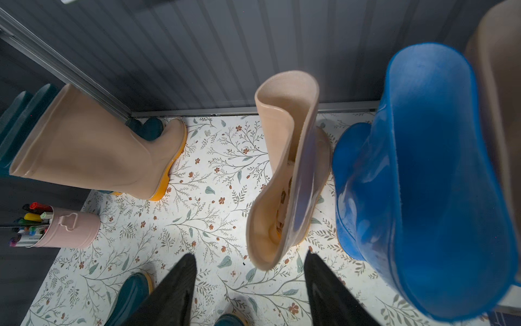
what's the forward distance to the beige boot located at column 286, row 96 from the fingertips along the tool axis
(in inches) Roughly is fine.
5 inches.
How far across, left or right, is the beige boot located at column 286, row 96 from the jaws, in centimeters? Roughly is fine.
Right 3 centimeters.
